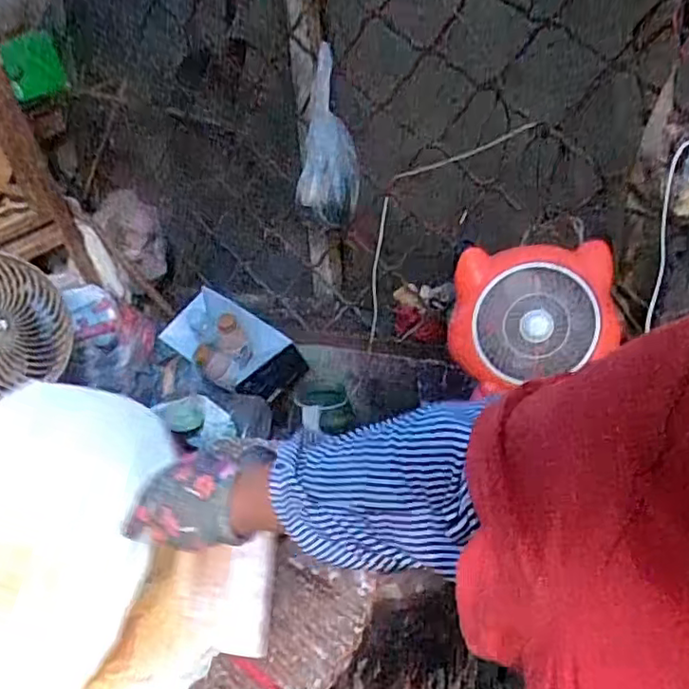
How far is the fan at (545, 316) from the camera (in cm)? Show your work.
Endpoints: (447, 326), (623, 326)
True size ≈ 27.8 cm
Size in pixels = 623 - 447 = 176 px
Focal length ≈ 620 px
Depth = focal length × true size / size in pixels = 620 × 27.8 / 176 = 97.9 cm
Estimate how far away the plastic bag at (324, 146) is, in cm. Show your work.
Endpoints: (329, 43), (305, 209)
True size ≈ 34.0 cm
Size in pixels = √((329 - 305)² + (209 - 43)²) = 168 px
Depth = focal length × true size / size in pixels = 620 × 34.0 / 168 = 125.5 cm
